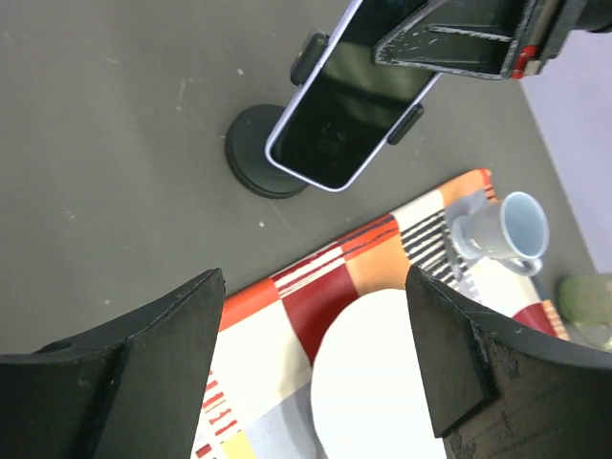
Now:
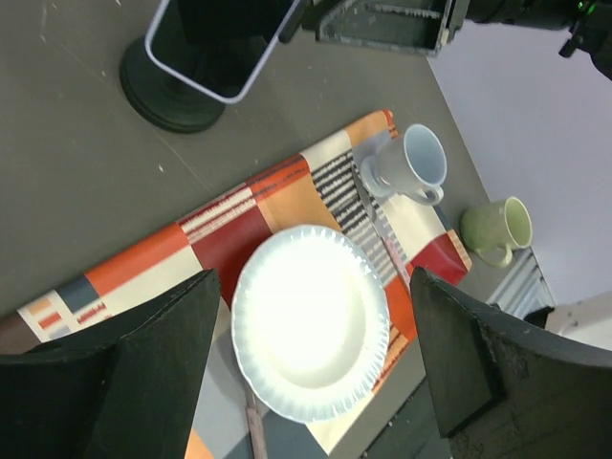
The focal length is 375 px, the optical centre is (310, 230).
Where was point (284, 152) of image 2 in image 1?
[376, 210]
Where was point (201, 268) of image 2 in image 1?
[288, 322]
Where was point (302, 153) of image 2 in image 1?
[393, 213]
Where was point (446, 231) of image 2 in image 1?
[540, 301]
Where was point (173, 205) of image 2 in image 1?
[269, 259]
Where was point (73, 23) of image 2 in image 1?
[202, 93]
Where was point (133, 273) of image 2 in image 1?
[228, 324]
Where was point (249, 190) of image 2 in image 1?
[339, 249]
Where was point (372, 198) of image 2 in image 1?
[461, 260]
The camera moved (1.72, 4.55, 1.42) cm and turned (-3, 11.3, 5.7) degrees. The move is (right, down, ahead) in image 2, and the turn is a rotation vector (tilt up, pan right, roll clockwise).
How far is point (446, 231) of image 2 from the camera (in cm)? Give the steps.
Same point in image 1: (540, 301)
Lens distortion: small
With the camera's turn undone = (540, 301) rotated by (3, -11.3, -5.7) degrees = (451, 258)
Disparity in y = 258 - 231 = 27 px
Pixels from centre = 258 - 230 = 28 px
Depth = (focal length * move down - pixels from centre * move ahead) / disparity = (375 * 4.55 - 28 * 1.42) / 27 = (1706.25 - 39.76) / 27 = 1666.49 / 27 = 61.7 cm
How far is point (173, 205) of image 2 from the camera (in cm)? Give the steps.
Same point in image 1: (269, 259)
Lens distortion: small
With the camera's turn undone = (269, 259) rotated by (3, -11.3, -5.7) degrees = (194, 248)
Disparity in y = 248 - 205 = 43 px
Pixels from centre = 248 - 230 = 18 px
Depth = (focal length * move down - pixels from centre * move ahead) / disparity = (375 * 4.55 - 18 * 1.42) / 43 = (1706.25 - 25.56) / 43 = 1680.69 / 43 = 39.1 cm
